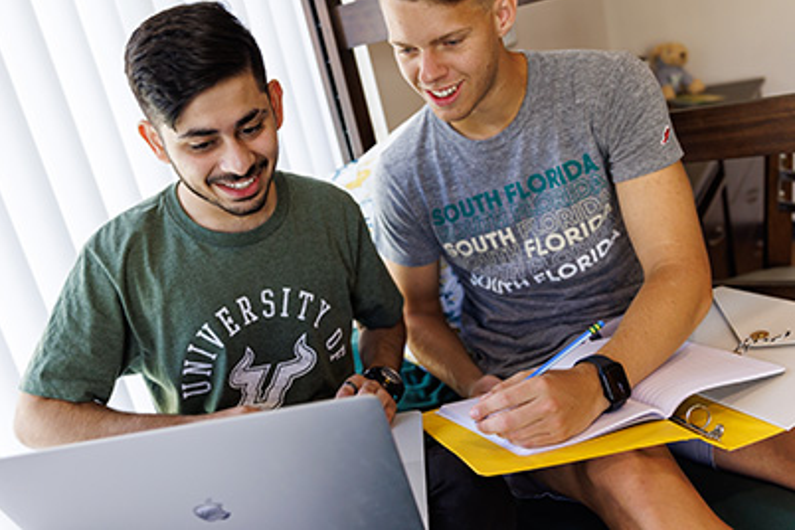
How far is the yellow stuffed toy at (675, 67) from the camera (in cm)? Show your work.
Endpoints: (661, 42), (686, 95)
Real size: about 19.9 cm
Size in the image = sqrt((686 - 661)^2 + (95 - 42)^2) = 59 px
Focal length: about 830 px
Distance = focal length * real size / size in the image = 830 * 19.9 / 59 = 279.9 cm
